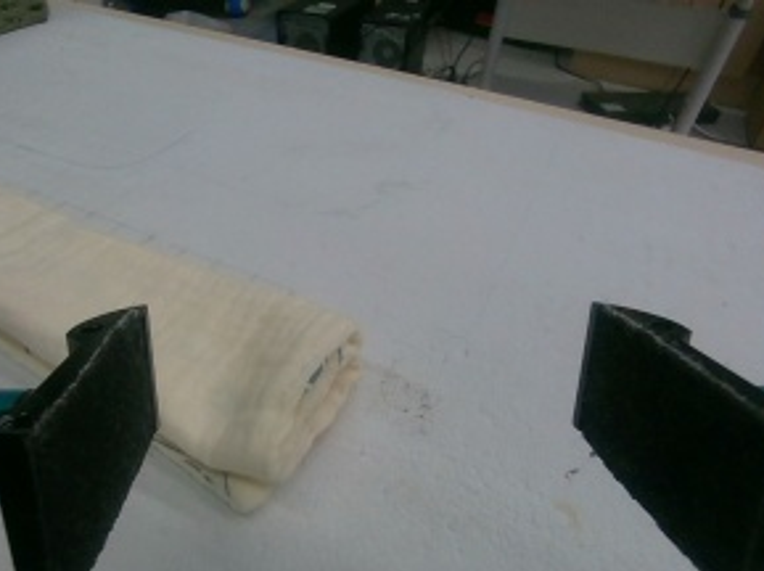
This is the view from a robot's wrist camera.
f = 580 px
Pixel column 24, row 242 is 0.8 inches above the table.
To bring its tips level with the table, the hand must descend 3.2 inches.
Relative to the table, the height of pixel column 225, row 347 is 0.7 inches.
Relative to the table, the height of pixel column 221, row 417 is 0.7 inches.
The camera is 6.3 inches above the table.
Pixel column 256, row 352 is 0.8 inches above the table.
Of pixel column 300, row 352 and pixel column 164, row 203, pixel column 164, row 203 is lower.
